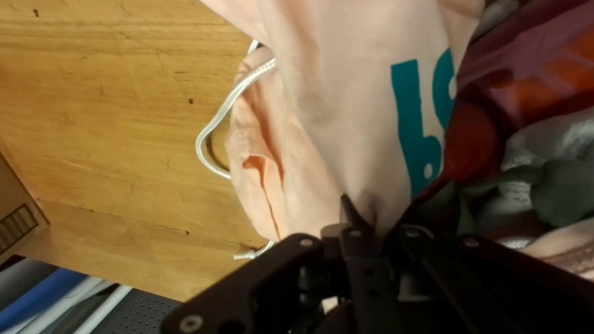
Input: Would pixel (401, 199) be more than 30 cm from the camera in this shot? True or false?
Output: false
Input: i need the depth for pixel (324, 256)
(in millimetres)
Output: Approximately 122 mm.
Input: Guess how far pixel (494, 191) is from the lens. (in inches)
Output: Somewhere near 7.1 in.
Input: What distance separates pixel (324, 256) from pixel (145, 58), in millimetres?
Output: It's about 237 mm.
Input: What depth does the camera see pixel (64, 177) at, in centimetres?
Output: Roughly 41.1 cm from the viewpoint.
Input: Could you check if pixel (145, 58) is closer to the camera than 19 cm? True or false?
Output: false
